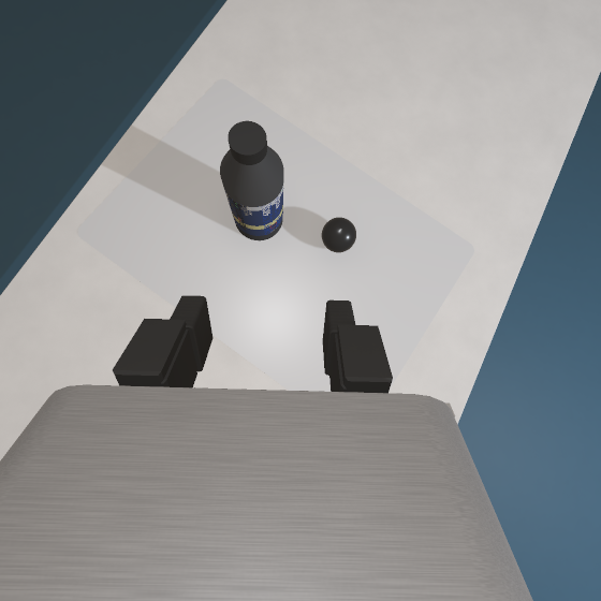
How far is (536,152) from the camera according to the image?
431 millimetres

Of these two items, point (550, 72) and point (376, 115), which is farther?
point (550, 72)

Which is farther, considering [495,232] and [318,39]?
[318,39]

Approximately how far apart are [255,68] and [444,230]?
0.327m

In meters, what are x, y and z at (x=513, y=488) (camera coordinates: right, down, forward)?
(0.784, 0.693, 1.183)

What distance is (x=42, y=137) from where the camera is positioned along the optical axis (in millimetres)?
1327

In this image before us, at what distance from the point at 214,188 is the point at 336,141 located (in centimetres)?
16.8

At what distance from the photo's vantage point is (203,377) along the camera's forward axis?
0.350 m

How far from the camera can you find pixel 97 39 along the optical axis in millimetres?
1433

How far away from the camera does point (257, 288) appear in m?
0.372

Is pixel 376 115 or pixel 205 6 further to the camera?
pixel 205 6

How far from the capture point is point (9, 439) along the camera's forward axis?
32.6cm

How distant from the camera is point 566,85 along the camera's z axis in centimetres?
45.5

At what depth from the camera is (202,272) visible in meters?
0.371

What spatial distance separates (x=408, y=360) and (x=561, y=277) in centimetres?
140.1

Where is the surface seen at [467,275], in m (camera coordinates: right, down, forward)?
(0.203, -0.031, 0.391)

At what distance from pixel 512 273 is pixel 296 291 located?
0.267 m

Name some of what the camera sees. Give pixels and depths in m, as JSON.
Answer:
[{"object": "bottle", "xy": [253, 181], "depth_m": 0.274}, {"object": "ball", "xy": [338, 234], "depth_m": 0.350}]
